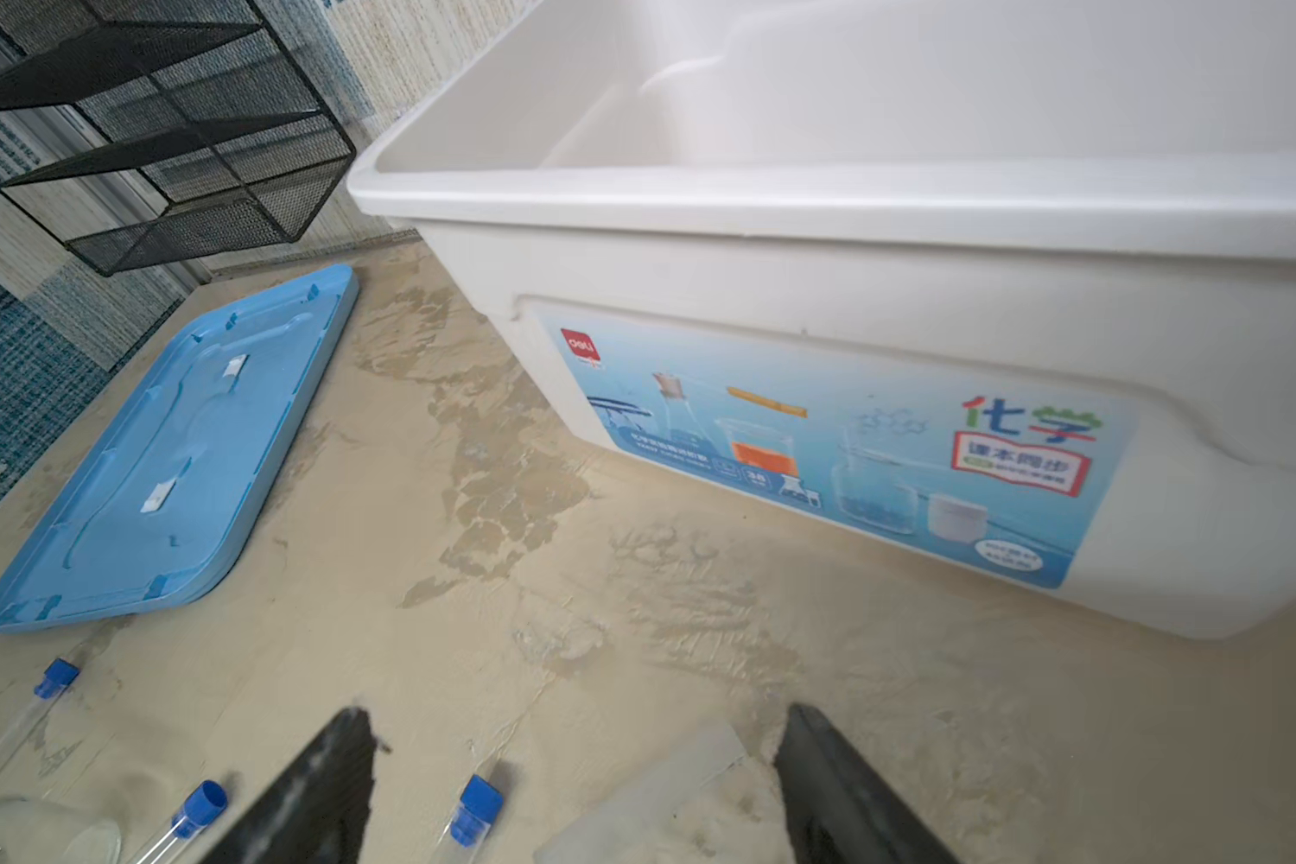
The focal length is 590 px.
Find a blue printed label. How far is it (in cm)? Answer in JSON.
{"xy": [958, 462], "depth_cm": 16.8}
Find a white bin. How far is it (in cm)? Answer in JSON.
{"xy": [860, 178], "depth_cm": 11.2}
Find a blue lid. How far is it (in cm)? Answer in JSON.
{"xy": [203, 804], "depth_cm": 27.3}
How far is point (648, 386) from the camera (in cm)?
23.1
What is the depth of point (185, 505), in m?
0.44
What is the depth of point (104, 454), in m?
0.54
